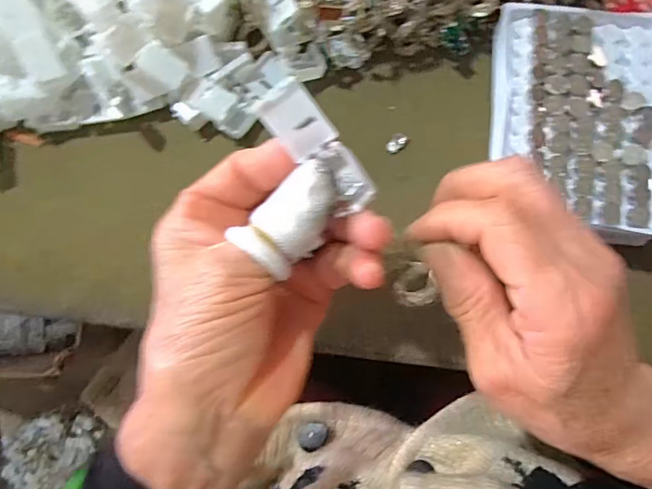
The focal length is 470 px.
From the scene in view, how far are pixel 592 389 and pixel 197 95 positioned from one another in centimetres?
25.0

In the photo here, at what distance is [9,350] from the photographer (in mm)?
816

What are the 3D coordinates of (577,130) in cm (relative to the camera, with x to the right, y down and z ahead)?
(14.0, -6.3, 24.9)

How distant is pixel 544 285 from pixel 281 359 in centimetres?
10.1

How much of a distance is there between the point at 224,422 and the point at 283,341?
0.04 m

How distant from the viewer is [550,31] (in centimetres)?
25.8

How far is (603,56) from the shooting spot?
25.7 centimetres

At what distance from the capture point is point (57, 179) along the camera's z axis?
29.5 cm

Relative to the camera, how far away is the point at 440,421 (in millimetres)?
300

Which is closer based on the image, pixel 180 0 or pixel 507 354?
pixel 507 354

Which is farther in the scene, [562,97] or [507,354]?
[562,97]

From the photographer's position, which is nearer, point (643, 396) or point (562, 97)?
point (643, 396)

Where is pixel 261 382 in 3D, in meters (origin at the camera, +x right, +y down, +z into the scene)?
(-0.023, 0.052, 0.178)

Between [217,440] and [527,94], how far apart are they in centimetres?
23.3

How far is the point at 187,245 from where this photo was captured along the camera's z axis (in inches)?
7.53

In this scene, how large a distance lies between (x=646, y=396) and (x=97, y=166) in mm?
312

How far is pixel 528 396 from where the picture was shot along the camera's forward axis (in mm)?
167

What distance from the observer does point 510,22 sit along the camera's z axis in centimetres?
26.3

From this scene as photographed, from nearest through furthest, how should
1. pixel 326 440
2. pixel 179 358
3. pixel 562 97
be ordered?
pixel 179 358
pixel 562 97
pixel 326 440

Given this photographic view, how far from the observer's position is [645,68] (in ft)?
0.84

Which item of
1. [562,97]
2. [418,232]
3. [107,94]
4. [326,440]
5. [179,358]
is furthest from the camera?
[326,440]

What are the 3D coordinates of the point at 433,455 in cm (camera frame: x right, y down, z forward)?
(6.6, 12.9, 28.0)

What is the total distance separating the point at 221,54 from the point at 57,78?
89mm
